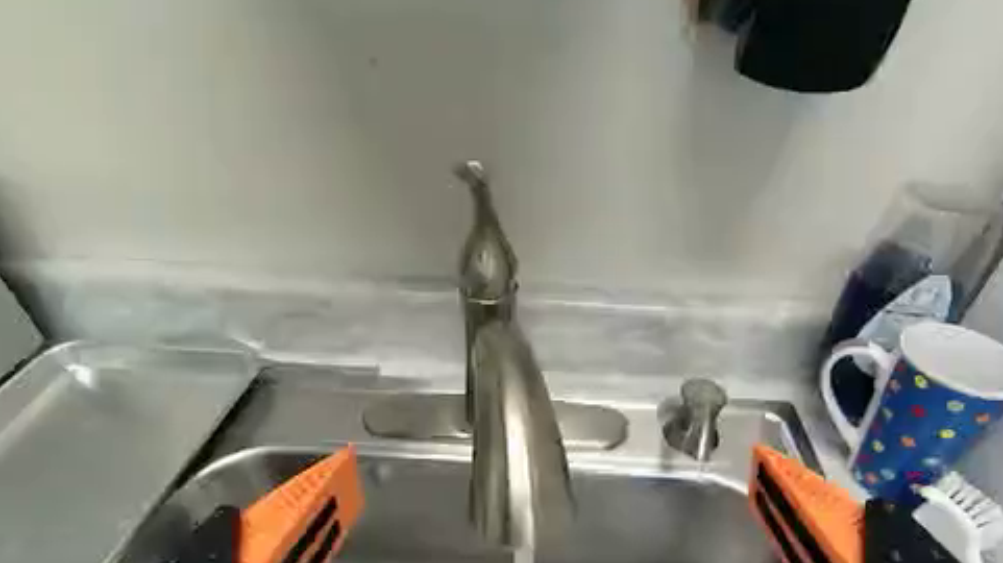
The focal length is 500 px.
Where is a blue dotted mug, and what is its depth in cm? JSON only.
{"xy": [924, 418], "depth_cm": 38.0}
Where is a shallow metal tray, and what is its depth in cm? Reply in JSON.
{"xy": [42, 505], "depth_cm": 40.7}
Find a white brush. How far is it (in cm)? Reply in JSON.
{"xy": [970, 513], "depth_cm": 38.1}
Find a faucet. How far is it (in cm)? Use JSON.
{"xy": [514, 430], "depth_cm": 23.6}
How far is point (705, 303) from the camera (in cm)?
50.8
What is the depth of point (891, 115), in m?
0.39
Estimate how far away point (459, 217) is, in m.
0.48
